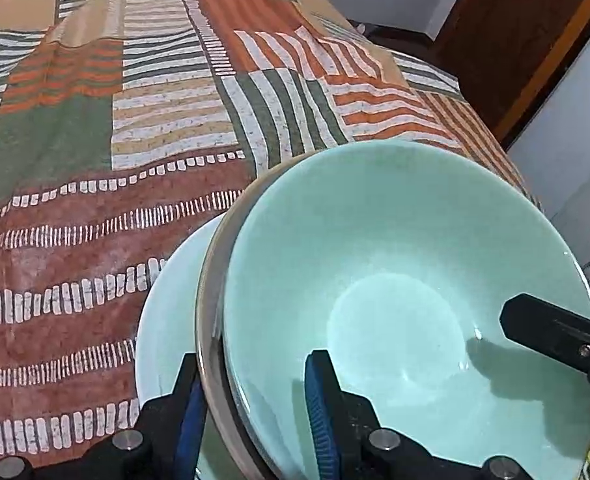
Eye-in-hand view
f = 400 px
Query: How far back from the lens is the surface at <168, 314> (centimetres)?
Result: 15.8 cm
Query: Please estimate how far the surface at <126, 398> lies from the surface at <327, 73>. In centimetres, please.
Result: 32.0 cm
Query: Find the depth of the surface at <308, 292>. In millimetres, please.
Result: 147 mm
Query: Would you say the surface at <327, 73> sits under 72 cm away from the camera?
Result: yes
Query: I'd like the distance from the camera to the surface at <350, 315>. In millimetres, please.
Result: 156 mm
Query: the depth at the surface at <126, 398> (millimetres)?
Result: 164 mm
